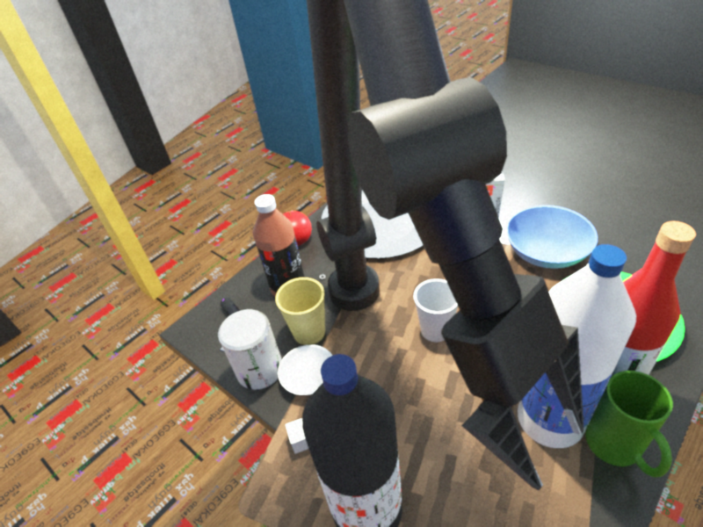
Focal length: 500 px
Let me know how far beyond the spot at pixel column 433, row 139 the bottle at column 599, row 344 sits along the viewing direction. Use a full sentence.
The bottle at column 599, row 344 is more remote from the camera than the spot at pixel column 433, row 139 by 22.3 centimeters.
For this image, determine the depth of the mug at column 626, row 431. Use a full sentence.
From the viewpoint of this photo, the mug at column 626, row 431 is 58.4 centimeters away.
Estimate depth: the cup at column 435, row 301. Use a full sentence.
The cup at column 435, row 301 sits 80.9 centimeters from the camera.
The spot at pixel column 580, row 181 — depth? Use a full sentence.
The spot at pixel column 580, row 181 has a depth from the camera of 105.8 centimeters.
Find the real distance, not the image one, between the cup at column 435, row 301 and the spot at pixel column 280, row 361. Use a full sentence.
The direct distance between the cup at column 435, row 301 and the spot at pixel column 280, row 361 works out to 26.3 centimeters.
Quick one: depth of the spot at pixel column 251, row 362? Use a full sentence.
Measured from the camera, the spot at pixel column 251, row 362 is 71.9 centimeters away.
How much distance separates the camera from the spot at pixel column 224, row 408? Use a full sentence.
From the look of it, the spot at pixel column 224, row 408 is 181.7 centimeters from the camera.
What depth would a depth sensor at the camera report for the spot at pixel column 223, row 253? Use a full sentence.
The spot at pixel column 223, row 253 lies at roughly 242.7 centimeters from the camera.
